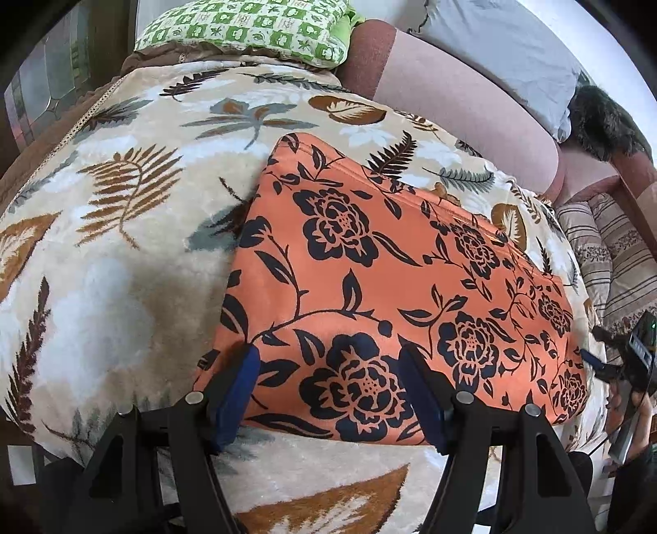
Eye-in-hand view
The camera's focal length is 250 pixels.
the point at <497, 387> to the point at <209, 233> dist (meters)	0.281
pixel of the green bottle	Not in frame.
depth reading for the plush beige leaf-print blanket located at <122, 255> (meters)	0.142
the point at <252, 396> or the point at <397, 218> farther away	point at <397, 218>
